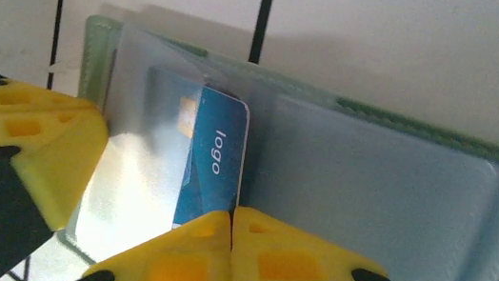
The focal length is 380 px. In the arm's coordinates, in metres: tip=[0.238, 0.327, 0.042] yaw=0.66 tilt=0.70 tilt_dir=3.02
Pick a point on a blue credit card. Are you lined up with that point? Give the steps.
Blue credit card: at (214, 165)
Spot straight below the gripper: (273, 205)
Gap right in the picture ≈ -0.008 m
Gap up in the picture ≈ 0.014 m
Picture right, in the arm's axes = (cos(yaw), sin(yaw)) = (cos(0.66), sin(0.66)) = (0.790, 0.613)
Picture up, in the arm's axes = (-sin(yaw), cos(yaw)) = (-0.613, 0.790)
Move = gap right · picture right + gap up · picture up = -0.008 · (0.790, 0.613) + 0.014 · (-0.613, 0.790) = (-0.015, 0.006) m
New position = tip + move = (0.238, 0.327) + (-0.015, 0.006) = (0.223, 0.333) m
Length of the move = √((-0.015)² + 0.006²) = 0.016 m
Lined up (within 0.02 m)? 0.016 < 0.02, so yes
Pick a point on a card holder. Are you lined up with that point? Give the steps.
Card holder: at (417, 196)
Spot straight below the gripper: (273, 205)
Gap right in the picture ≈ 0.040 m
Gap up in the picture ≈ 0.008 m
Picture right, in the arm's axes = (cos(yaw), sin(yaw)) = (cos(0.66), sin(0.66)) = (0.790, 0.613)
Picture up, in the arm's axes = (-sin(yaw), cos(yaw)) = (-0.613, 0.790)
Move = gap right · picture right + gap up · picture up = 0.040 · (0.790, 0.613) + 0.008 · (-0.613, 0.790) = (0.027, 0.031) m
New position = tip + move = (0.238, 0.327) + (0.027, 0.031) = (0.265, 0.358) m
Length of the move = √(0.027² + 0.031²) = 0.041 m
Lined up (within 0.02 m)? 0.041 ≥ 0.02, so no
